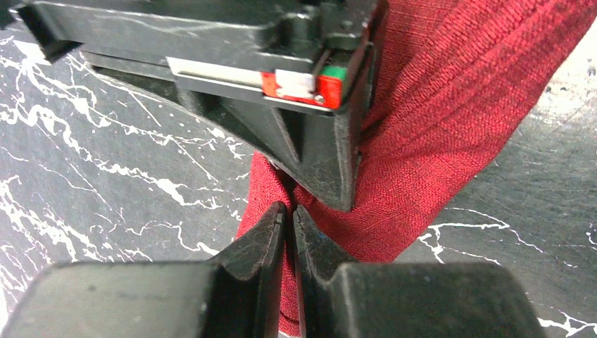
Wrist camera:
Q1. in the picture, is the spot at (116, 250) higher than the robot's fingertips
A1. No

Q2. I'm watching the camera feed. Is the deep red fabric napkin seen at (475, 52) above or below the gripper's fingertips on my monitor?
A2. Above

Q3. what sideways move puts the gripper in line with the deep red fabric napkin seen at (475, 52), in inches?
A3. Right 2.2 inches

